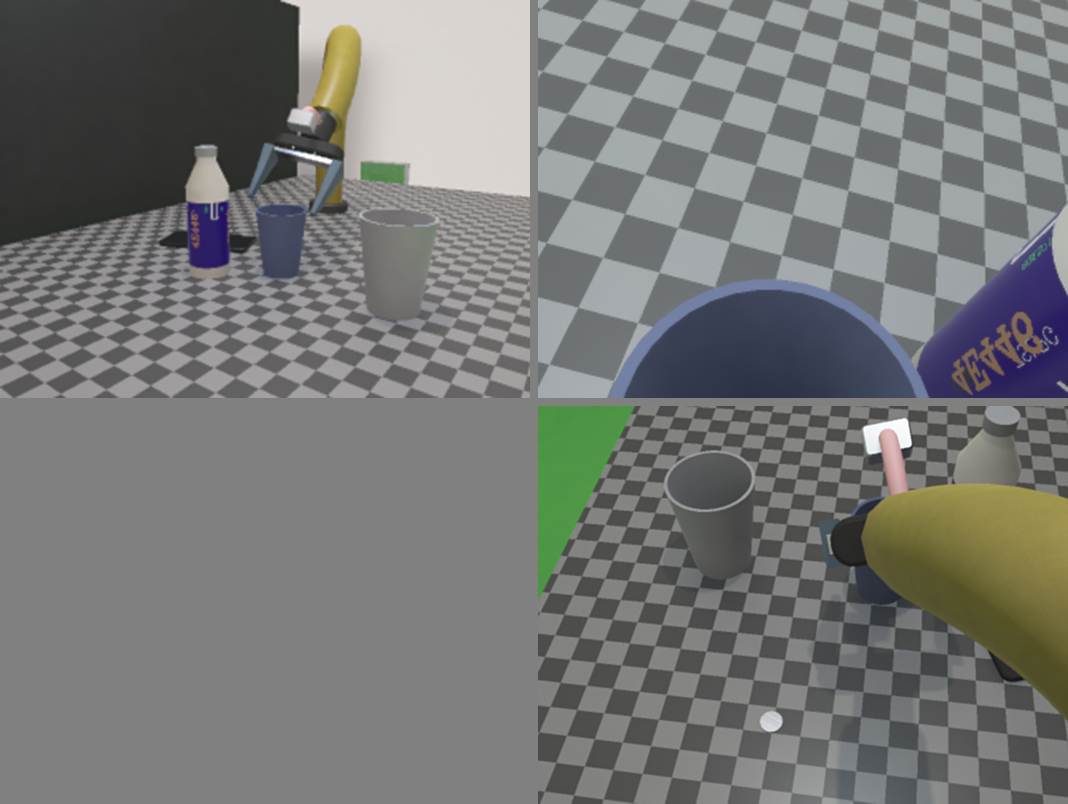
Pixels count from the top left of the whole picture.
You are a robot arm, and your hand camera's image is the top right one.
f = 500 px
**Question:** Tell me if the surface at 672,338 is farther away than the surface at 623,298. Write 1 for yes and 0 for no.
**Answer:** 0

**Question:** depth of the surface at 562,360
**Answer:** Close to 0.190 m.

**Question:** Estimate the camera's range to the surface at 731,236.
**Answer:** Its depth is about 0.242 m.

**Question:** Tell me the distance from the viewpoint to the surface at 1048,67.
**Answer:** I'd estimate 0.388 m.

